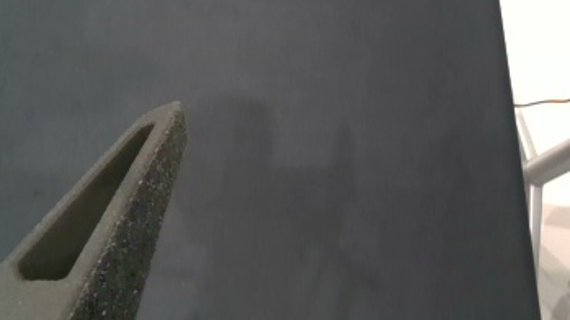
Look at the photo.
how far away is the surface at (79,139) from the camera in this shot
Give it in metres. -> Roughly 0.380 metres
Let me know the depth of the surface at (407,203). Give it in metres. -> Roughly 0.405 metres
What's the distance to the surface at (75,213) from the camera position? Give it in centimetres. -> Roughly 9.2 centimetres
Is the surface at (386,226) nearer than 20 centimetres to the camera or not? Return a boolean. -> False
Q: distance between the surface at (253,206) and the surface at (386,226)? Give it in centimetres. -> Roughly 10.0 centimetres
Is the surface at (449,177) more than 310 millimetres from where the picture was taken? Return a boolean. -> True
